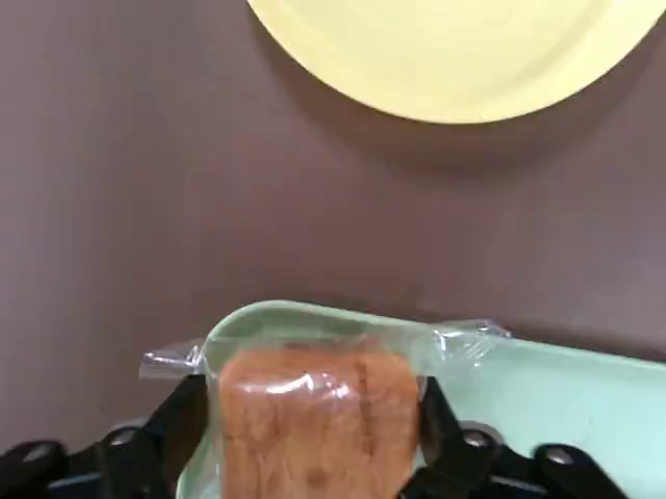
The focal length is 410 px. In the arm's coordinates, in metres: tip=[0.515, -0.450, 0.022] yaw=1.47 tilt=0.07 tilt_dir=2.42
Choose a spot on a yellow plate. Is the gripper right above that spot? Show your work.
Yellow plate: pixel (440, 61)
Spot straight below the gripper: (313, 386)
Offset right in the image ≈ 0.051 m
Offset up in the image ≈ 0.129 m
Image right, in the arm's axes = (cos(yaw), sin(yaw)) = (cos(1.47), sin(1.47)) = (0.101, 0.995)
Image up, in the arm's axes = (-sin(yaw), cos(yaw)) = (-0.995, 0.101)
Move = offset right * image right + offset up * image up = 0.051 * (0.101, 0.995) + 0.129 * (-0.995, 0.101) = (-0.123, 0.064) m
Goal = tip + move = (0.515, -0.450) + (-0.123, 0.064) = (0.392, -0.386) m
Length of the move = sqrt((-0.123)^2 + 0.064^2) = 0.139 m
Lined up (within 0.02 m)? 0.139 >= 0.02, so no
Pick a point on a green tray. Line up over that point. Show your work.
Green tray: pixel (597, 402)
Spot straight below the gripper: (313, 386)
Offset right in the image ≈ 0.128 m
Offset up in the image ≈ -0.018 m
Image right, in the arm's axes = (cos(yaw), sin(yaw)) = (cos(1.47), sin(1.47)) = (0.101, 0.995)
Image up, in the arm's axes = (-sin(yaw), cos(yaw)) = (-0.995, 0.101)
Move = offset right * image right + offset up * image up = 0.128 * (0.101, 0.995) + (-0.018) * (-0.995, 0.101) = (0.031, 0.126) m
Goal = tip + move = (0.515, -0.450) + (0.031, 0.126) = (0.546, -0.324) m
Length of the move = sqrt(0.031^2 + 0.126^2) = 0.130 m
Already lined up (within 0.02 m)? 0.130 >= 0.02, so no
